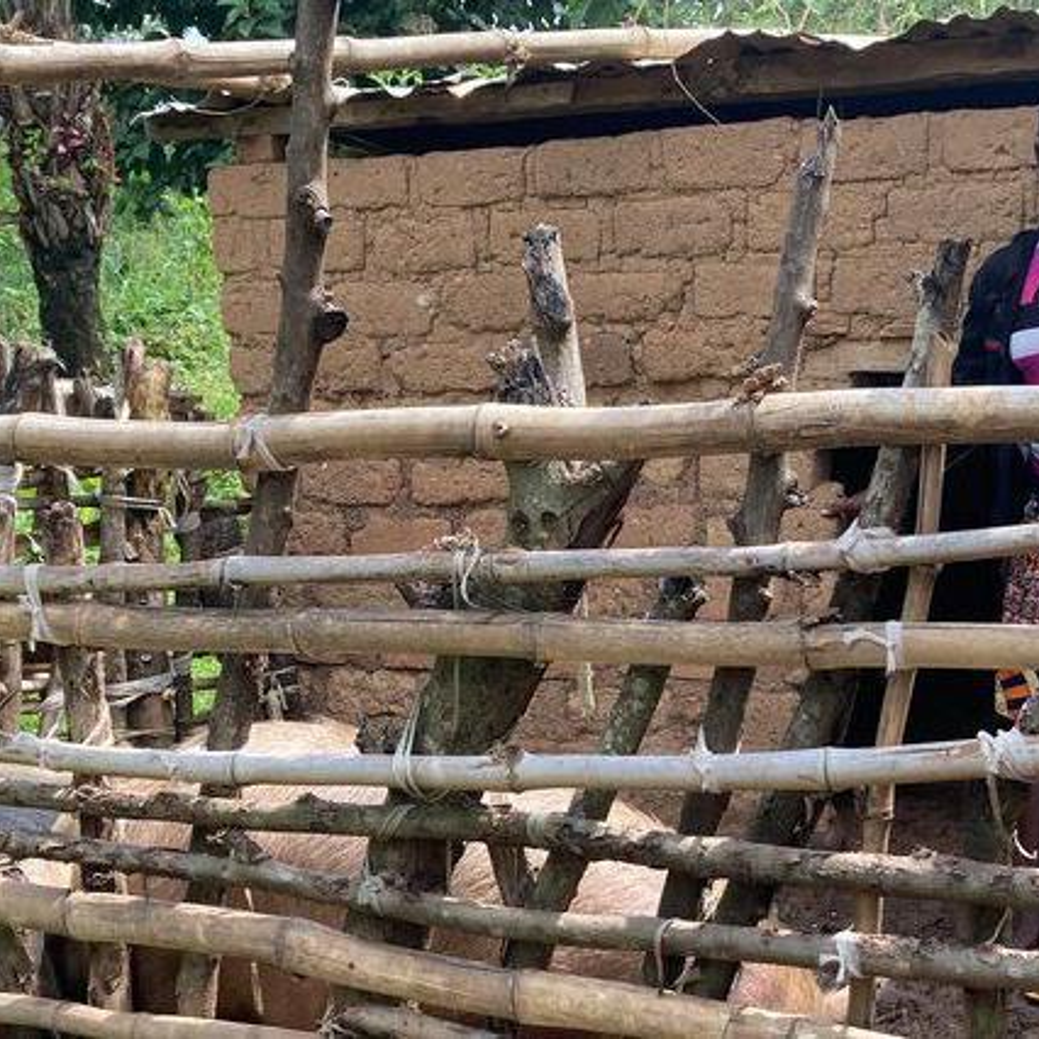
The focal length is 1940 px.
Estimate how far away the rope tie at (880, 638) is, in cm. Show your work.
Edges: (842, 635), (903, 635)
Physical size ≈ 8.8 cm
Size in the image = 903 - 842 = 61 px
Distance from the camera = focal length × physical size / size in the image = 1940 × 8.8 / 61 = 279.9 cm
